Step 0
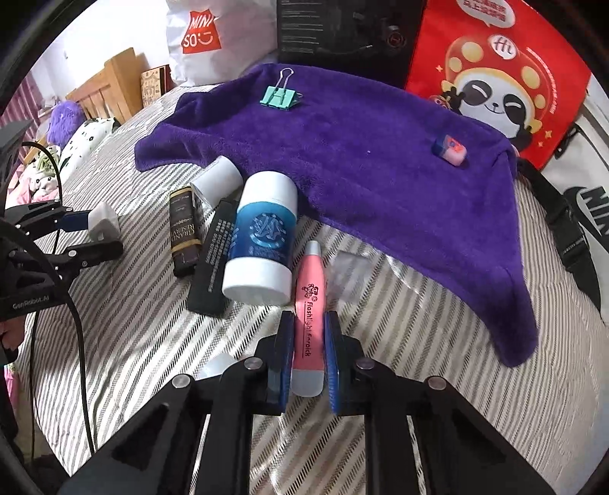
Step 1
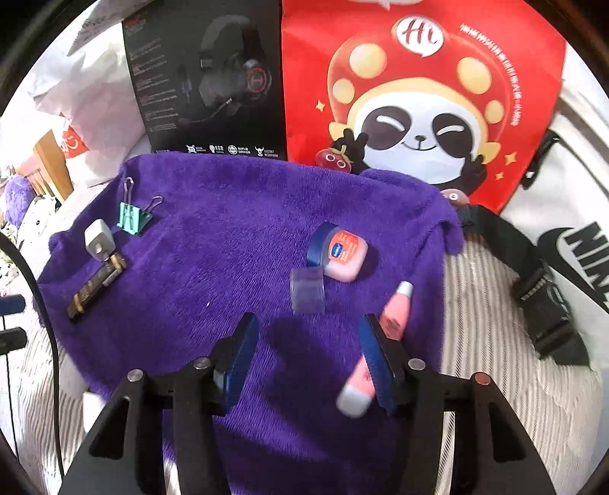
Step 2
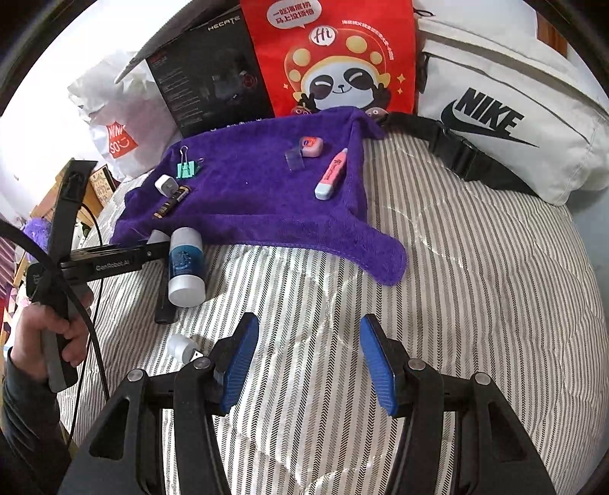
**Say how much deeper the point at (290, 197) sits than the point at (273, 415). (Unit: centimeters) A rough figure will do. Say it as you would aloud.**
Eleven centimetres

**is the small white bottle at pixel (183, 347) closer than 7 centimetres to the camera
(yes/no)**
No

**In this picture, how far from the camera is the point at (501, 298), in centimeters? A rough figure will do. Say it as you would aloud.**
Fifteen centimetres

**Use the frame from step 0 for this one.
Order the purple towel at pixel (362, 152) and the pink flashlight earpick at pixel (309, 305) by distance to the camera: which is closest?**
The pink flashlight earpick

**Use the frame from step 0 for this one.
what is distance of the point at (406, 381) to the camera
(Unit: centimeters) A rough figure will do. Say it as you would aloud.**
Seven centimetres

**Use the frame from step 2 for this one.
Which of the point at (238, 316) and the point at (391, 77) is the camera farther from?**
The point at (391, 77)

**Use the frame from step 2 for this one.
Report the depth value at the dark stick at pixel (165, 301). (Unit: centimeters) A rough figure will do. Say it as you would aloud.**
Twenty centimetres

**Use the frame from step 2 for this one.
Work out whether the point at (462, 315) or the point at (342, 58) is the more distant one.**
The point at (342, 58)

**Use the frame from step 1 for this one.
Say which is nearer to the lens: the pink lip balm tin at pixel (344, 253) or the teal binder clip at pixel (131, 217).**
The pink lip balm tin

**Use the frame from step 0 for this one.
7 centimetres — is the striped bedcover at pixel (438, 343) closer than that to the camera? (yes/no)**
No

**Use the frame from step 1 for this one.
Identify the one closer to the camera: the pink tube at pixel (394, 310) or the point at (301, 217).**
The pink tube at pixel (394, 310)

